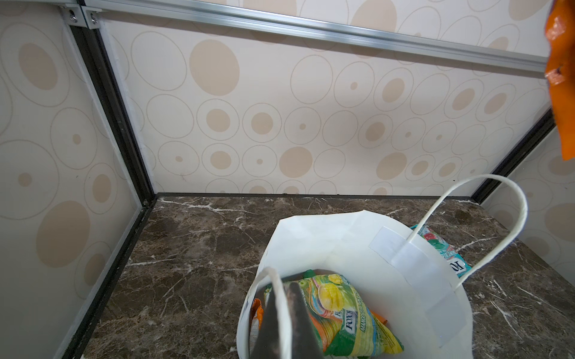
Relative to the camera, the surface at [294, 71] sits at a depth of 46.7 cm.
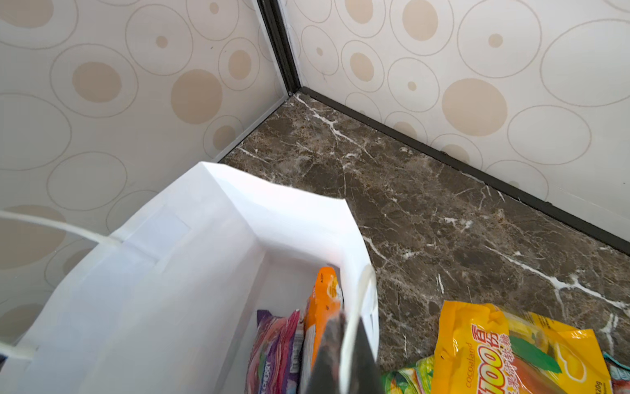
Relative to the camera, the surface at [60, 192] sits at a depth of 48.6 cm.
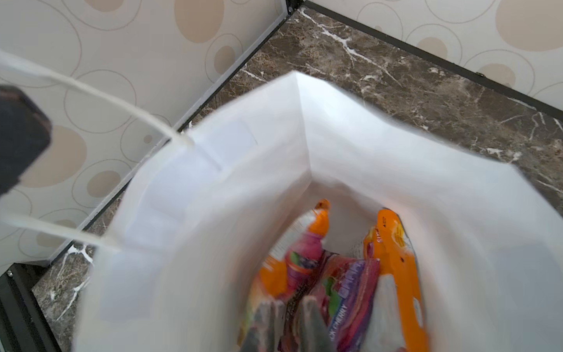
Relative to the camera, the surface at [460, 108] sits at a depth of 40.6 cm.
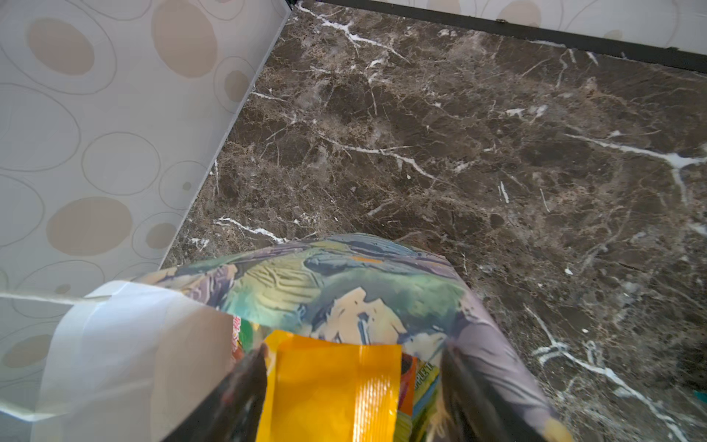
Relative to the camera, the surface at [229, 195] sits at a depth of 45.7 cm.
